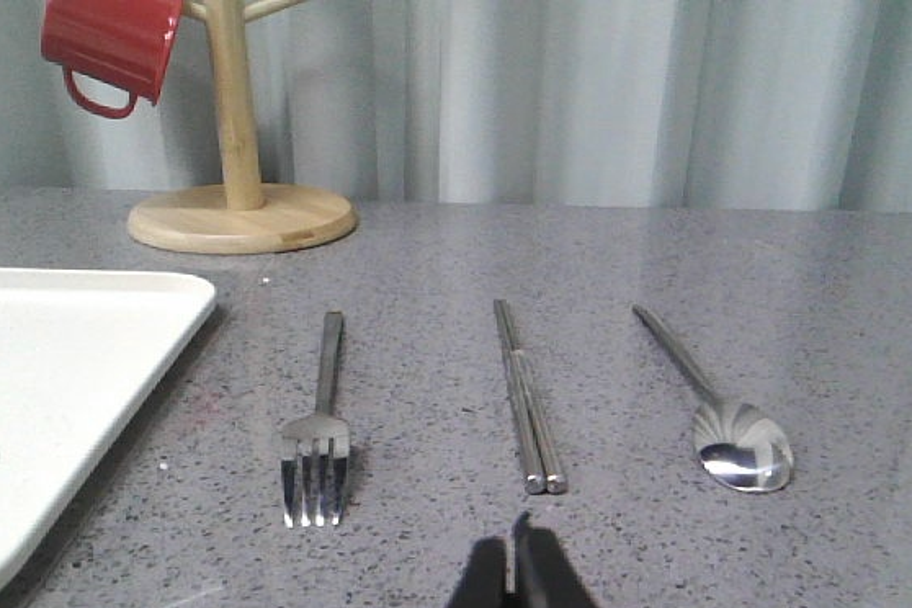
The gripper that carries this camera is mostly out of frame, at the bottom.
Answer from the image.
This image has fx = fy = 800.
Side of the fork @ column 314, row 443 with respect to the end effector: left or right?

Left.

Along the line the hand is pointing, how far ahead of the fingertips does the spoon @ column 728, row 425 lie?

194 mm.

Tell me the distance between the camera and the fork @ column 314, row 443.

289 mm.

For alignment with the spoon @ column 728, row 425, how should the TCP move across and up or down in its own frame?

85 mm right, 60 mm down.

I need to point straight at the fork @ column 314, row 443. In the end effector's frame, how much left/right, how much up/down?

71 mm left, 54 mm down.

